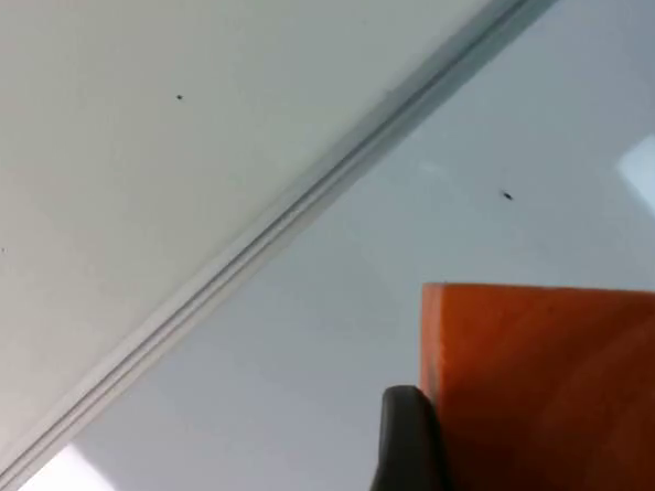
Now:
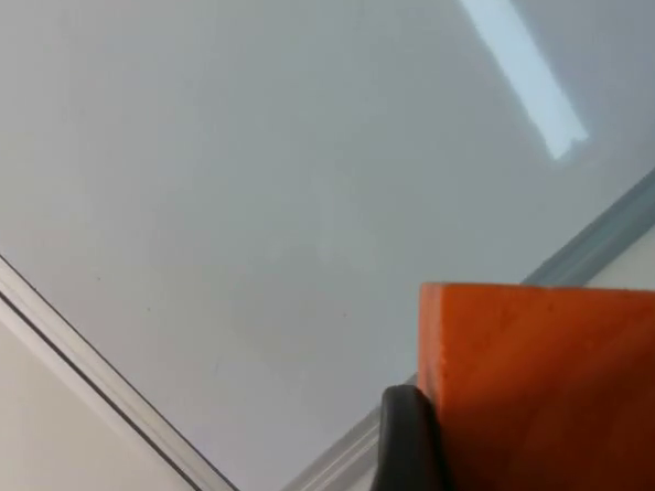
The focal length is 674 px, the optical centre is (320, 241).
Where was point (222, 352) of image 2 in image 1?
out of view
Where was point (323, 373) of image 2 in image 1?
out of view
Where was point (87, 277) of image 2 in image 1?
out of view
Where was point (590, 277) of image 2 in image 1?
out of view
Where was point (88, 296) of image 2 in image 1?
out of view
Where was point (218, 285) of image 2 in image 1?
out of view
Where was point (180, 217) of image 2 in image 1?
out of view
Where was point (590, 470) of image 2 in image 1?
on the gripper
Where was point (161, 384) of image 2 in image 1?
out of view
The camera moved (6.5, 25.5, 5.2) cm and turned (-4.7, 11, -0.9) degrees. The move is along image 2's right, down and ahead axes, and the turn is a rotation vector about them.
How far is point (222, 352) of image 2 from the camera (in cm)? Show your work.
Match in image 1: out of view, so can't triangulate
Estimated depth ≈ 26.1 cm
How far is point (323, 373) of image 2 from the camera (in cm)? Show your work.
Match in image 1: out of view, so can't triangulate
Estimated depth ≈ 26.5 cm
